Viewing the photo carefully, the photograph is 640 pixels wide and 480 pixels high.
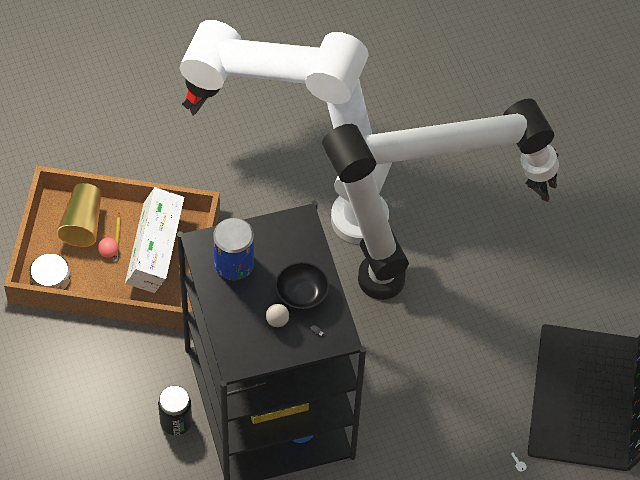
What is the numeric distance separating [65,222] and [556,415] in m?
1.098

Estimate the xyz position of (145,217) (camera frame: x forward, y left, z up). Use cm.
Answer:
(423.8, 36.8, 4.7)

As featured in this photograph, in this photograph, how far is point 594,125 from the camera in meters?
4.508

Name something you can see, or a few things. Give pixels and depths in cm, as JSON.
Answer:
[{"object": "bowl", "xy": [302, 285], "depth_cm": 373.0}, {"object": "ball", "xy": [108, 247], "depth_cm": 426.4}]

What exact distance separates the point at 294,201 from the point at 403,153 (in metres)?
0.601

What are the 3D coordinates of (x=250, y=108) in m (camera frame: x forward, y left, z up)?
(4.508, 0.156, 0.295)

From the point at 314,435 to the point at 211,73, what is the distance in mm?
764

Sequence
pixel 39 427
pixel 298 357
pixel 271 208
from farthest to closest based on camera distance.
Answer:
pixel 271 208 → pixel 39 427 → pixel 298 357

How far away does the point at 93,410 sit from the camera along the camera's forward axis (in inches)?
162.29

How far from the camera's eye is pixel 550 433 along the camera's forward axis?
4.108 metres

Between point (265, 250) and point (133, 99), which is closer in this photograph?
point (265, 250)

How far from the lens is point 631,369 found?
13.737ft

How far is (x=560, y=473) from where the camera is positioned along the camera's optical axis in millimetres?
4077

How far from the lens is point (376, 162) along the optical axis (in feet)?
12.486

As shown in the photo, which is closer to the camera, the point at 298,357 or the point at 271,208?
the point at 298,357

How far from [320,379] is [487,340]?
54.6 cm

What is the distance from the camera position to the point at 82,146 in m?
4.446

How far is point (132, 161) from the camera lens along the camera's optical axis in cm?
442.9
